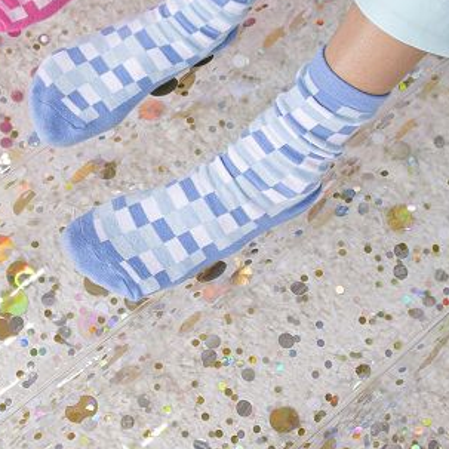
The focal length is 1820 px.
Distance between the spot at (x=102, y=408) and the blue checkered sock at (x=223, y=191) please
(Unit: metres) about 0.242 metres
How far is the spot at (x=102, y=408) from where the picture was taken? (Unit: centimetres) about 173.7 centimetres
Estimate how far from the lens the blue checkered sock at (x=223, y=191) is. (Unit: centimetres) about 168.2 centimetres
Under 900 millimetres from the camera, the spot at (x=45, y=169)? no
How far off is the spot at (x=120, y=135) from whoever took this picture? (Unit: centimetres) about 182.5 centimetres
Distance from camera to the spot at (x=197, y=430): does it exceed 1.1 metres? yes
